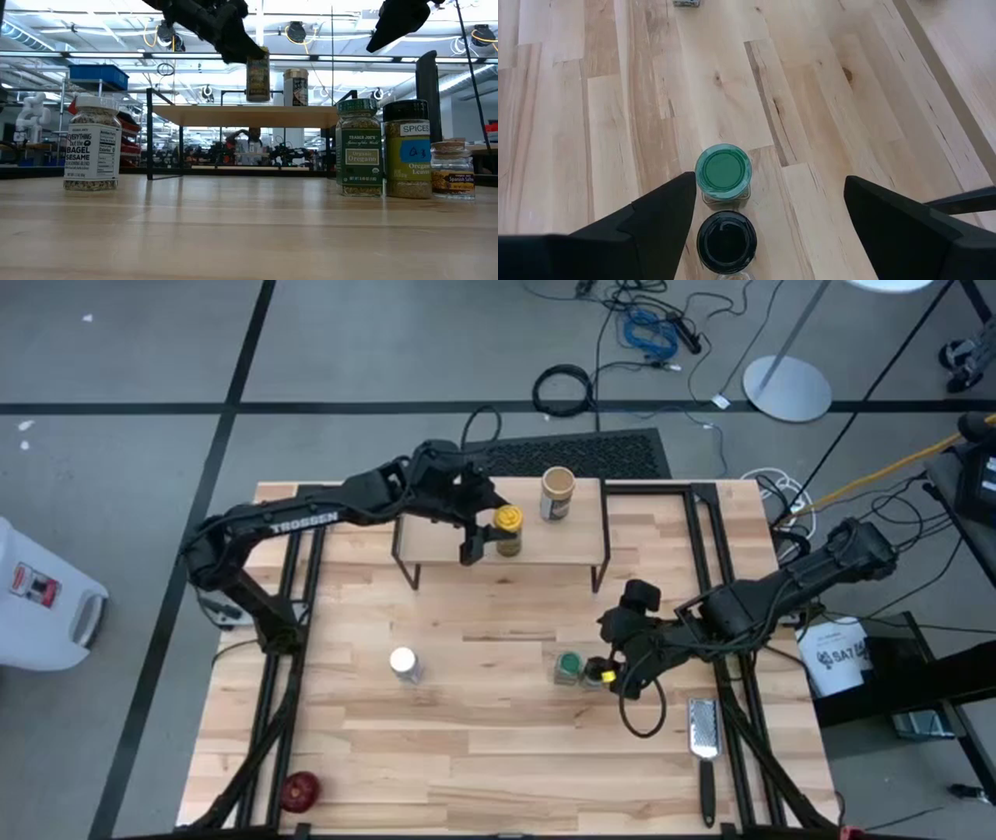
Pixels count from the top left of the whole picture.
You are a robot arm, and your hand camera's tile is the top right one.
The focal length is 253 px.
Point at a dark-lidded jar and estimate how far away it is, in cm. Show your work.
Location: (726, 241)
Opposite edges: (696, 243), (756, 243)
Apparent size = 756 - 696 = 60 px
True size: about 4.4 cm
Depth = focal length * true size / apparent size = 253 * 4.4 / 60 = 18.6 cm
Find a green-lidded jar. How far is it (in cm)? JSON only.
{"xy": [723, 170], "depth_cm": 19.9}
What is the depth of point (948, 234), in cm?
6.1
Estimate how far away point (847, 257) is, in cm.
28.2
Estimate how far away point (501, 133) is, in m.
0.30
